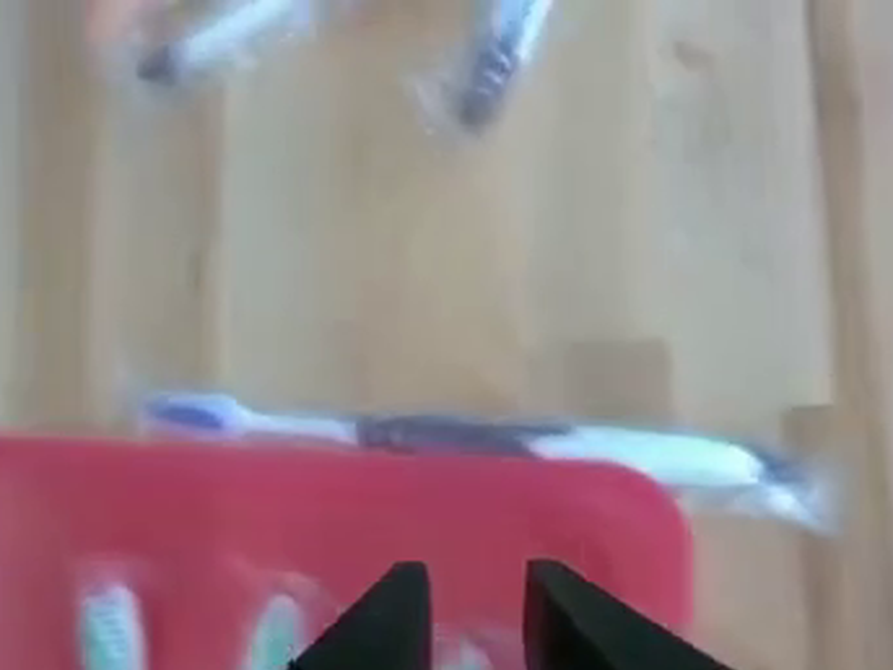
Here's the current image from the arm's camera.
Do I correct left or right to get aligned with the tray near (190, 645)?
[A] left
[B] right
[A] left
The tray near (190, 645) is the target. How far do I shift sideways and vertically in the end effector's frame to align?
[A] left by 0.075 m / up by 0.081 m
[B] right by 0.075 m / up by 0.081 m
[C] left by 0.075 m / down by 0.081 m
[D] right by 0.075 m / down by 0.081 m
[C] left by 0.075 m / down by 0.081 m
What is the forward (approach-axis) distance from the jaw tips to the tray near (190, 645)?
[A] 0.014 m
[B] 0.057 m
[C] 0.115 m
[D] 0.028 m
[C] 0.115 m
